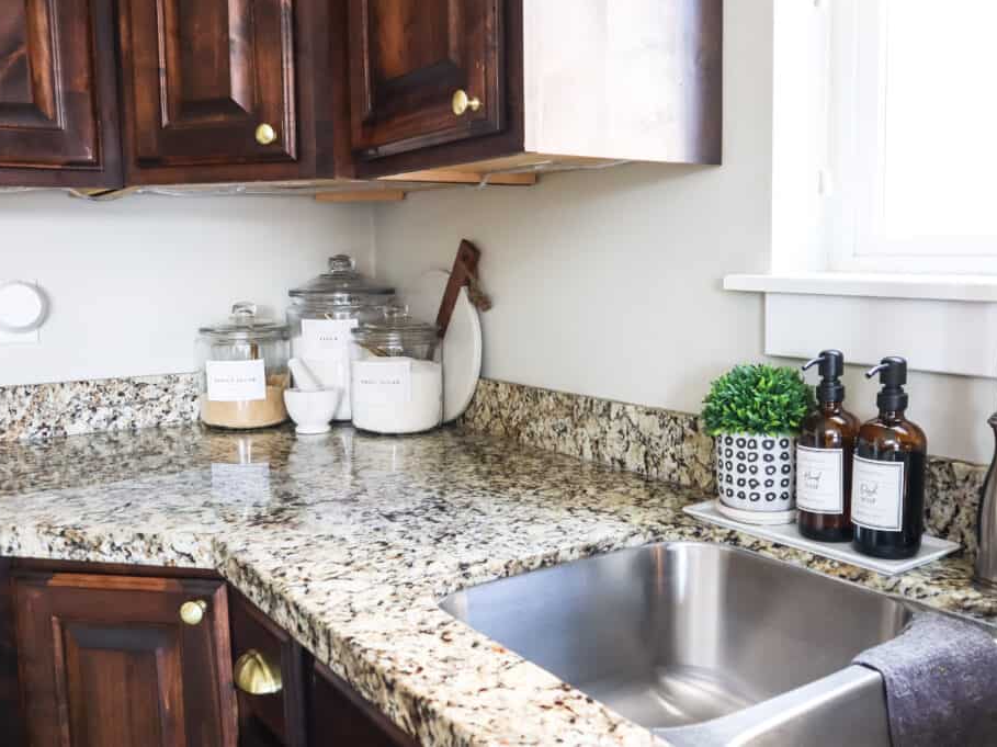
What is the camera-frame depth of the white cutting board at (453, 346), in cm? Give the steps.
Edges: (416, 273), (461, 415)
Actual span across the view ≈ 28.8 cm
Span in the image = √((461 - 416)² + (415 - 273)²) = 149 px
Focal length ≈ 960 px
Distance = focal length × actual span / span in the image = 960 × 28.8 / 149 = 185.6 cm
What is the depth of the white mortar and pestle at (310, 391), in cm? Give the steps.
Edges: (299, 357), (299, 434)
Actual span across the view ≈ 14.6 cm
Span in the image = 434 - 357 = 77 px
Distance = focal length × actual span / span in the image = 960 × 14.6 / 77 = 182.0 cm
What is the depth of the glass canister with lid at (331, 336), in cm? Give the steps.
Edges: (387, 284), (336, 420)
Actual span across the view ≈ 28.9 cm
Span in the image = √((387 - 336)² + (420 - 284)²) = 145 px
Distance = focal length × actual span / span in the image = 960 × 28.9 / 145 = 191.3 cm
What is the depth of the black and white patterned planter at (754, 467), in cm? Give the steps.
Edges: (755, 434), (755, 512)
Actual span across the view ≈ 9.4 cm
Span in the image = 512 - 434 = 78 px
Distance = focal length × actual span / span in the image = 960 × 9.4 / 78 = 115.7 cm
